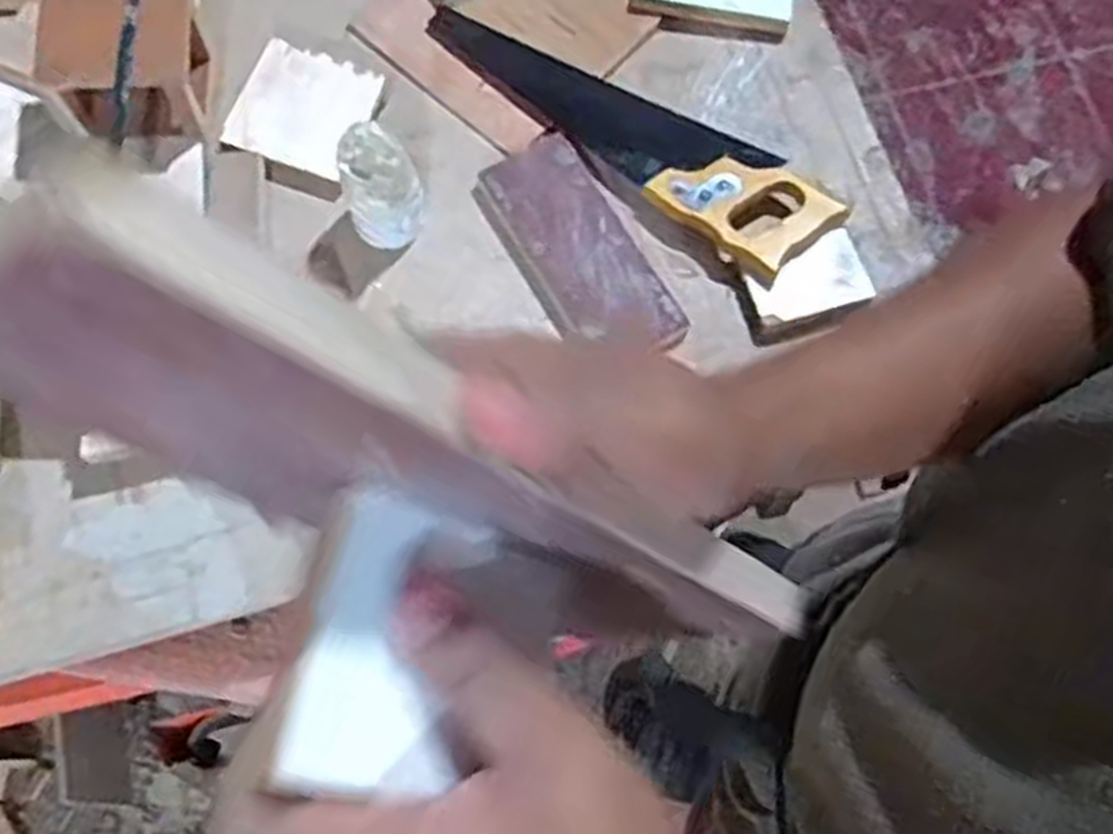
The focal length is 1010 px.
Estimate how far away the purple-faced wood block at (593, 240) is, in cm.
86.1
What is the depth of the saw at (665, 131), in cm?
89.0
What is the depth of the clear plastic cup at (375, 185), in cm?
83.8
